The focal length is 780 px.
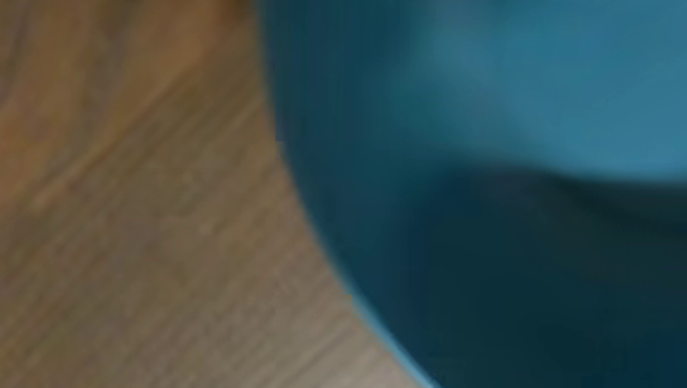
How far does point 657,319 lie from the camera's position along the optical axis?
0.159 m

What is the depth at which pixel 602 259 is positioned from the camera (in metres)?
0.167

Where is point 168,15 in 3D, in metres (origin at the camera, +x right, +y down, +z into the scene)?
(-0.038, -0.039, 0.182)

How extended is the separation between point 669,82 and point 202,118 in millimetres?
105

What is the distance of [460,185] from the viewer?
16.2cm

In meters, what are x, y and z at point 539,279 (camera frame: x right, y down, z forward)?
(0.042, 0.018, 0.160)

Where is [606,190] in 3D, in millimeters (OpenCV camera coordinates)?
(60, -1, 172)

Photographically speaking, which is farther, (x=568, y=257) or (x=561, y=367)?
(x=568, y=257)

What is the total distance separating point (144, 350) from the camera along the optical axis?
19.6cm

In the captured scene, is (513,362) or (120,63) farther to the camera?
(120,63)

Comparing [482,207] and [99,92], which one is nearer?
[482,207]

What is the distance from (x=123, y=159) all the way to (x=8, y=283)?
4.4 centimetres

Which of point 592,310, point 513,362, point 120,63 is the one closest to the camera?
point 513,362

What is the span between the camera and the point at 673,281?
0.165m

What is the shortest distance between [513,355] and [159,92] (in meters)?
0.101

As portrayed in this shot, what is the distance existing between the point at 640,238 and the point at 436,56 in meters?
0.061

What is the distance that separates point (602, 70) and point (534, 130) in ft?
0.064

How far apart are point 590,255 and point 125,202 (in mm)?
109

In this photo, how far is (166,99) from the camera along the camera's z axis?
0.185 meters

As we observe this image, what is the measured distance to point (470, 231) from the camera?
0.517ft

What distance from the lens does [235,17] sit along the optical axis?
0.180 metres

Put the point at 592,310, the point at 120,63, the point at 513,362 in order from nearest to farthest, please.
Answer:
the point at 513,362 → the point at 592,310 → the point at 120,63

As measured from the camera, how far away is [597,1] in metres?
0.166
